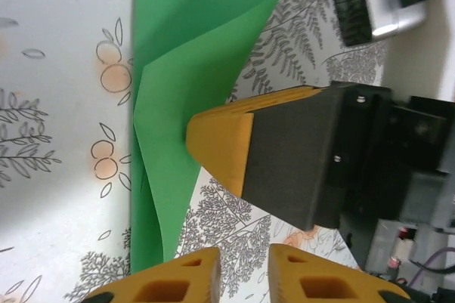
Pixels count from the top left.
6 cm forward along the gripper axis — would that still leave it short of the green paper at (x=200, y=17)?
[A] Yes
[B] No
-> A
side-to-side offset of the green paper from fingertips
[A] left by 2.1 cm
[B] right by 2.1 cm
-> A
